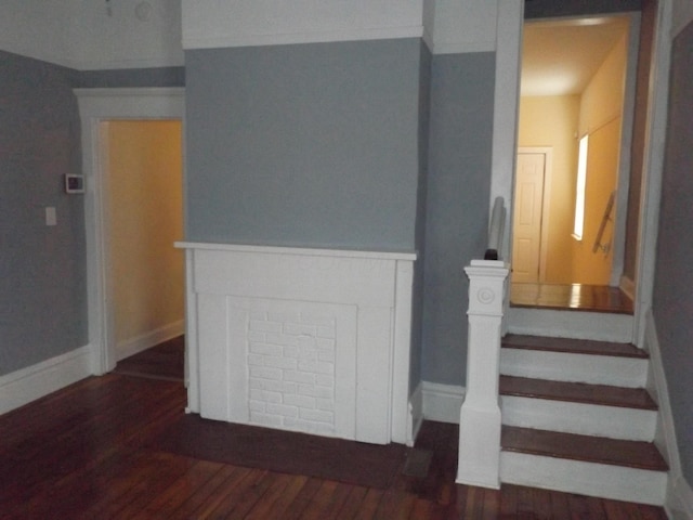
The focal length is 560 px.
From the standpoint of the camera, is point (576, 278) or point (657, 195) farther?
point (576, 278)

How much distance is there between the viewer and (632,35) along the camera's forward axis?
416 centimetres

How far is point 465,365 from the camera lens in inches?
139

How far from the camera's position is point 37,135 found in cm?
374

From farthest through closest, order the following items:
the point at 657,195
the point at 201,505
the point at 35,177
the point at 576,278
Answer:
1. the point at 576,278
2. the point at 35,177
3. the point at 657,195
4. the point at 201,505

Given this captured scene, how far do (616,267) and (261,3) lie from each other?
10.7ft

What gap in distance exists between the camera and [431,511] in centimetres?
254

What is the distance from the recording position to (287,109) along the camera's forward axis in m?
3.22

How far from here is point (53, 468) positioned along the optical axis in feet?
9.48

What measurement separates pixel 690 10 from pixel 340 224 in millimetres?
1999

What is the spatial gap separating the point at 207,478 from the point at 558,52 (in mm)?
4940

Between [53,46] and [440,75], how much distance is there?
2.66 m

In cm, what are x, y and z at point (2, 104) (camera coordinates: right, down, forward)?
(-214, -97, 346)

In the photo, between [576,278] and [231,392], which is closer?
[231,392]

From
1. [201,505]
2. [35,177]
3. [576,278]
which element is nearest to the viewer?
[201,505]

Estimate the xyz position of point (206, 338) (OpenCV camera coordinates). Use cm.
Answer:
(-88, 49, 349)

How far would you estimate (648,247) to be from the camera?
122 inches

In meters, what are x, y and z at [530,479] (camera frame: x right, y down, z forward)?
(0.91, 1.09, 2.76)

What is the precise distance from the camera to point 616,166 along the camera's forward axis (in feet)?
15.1

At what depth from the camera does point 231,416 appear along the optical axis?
3.47 meters

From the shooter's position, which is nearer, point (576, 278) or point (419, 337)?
point (419, 337)

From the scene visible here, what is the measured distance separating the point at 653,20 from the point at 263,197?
2.83 m

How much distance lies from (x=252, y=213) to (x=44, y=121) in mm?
1703
